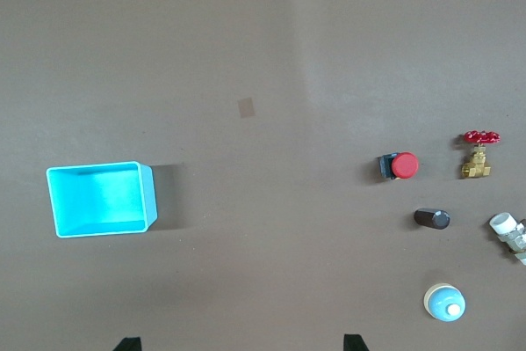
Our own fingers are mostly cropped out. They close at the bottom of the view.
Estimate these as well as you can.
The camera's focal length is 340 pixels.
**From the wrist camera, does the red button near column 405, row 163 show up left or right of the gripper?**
In this image, the red button near column 405, row 163 sits on the gripper's right.

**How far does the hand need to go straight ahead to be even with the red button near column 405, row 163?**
Projected onto the approach axis, the distance from the fingertips to the red button near column 405, row 163 comes to 0.345 meters.

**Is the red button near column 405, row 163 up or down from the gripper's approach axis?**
In the gripper's frame, pointing straight at the red button near column 405, row 163 requires the gripper to move up.

